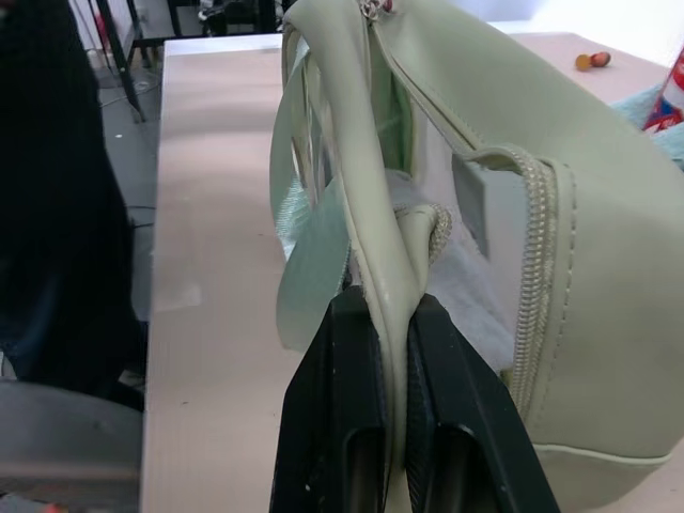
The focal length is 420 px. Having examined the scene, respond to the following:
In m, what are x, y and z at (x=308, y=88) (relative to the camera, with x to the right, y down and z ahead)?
(-0.012, -0.068, 0.168)

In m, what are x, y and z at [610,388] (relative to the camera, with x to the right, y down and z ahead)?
(0.053, 0.026, 0.082)

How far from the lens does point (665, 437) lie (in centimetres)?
8.8

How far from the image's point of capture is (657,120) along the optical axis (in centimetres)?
41.0

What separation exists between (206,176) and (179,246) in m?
0.099

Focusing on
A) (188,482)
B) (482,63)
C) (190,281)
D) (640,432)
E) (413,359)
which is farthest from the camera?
(190,281)

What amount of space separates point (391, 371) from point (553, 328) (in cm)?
3.1

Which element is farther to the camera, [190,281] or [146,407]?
[190,281]

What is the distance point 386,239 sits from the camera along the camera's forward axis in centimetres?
8.0

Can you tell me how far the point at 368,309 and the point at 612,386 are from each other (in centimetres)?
5.1

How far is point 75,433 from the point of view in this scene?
13.78 inches

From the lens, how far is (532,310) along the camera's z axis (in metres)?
0.075

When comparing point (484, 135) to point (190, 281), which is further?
point (190, 281)

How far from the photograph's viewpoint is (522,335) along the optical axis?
77 mm

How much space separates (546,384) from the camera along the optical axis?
8.0cm

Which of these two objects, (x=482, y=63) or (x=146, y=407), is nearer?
(x=482, y=63)

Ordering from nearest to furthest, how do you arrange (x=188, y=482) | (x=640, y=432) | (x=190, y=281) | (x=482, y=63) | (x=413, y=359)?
(x=413, y=359), (x=640, y=432), (x=482, y=63), (x=188, y=482), (x=190, y=281)

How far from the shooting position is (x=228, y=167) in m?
0.387

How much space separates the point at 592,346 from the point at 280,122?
0.513 feet

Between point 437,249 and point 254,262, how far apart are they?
20.9 centimetres

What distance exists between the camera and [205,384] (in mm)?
216

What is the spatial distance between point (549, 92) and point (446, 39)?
0.132ft

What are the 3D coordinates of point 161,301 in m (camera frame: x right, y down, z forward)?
(-0.108, 0.027, 0.256)
